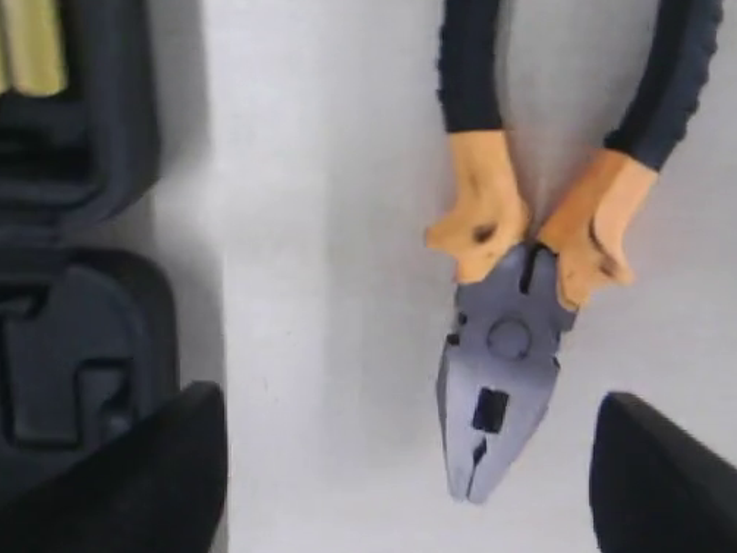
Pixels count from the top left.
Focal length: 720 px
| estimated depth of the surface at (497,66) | 6.1in |
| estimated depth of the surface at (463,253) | 5.9in |
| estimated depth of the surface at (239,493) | 7.5in |
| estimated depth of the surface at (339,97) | 6.2in |
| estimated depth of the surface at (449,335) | 6.4in |
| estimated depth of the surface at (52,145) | 6.1in |
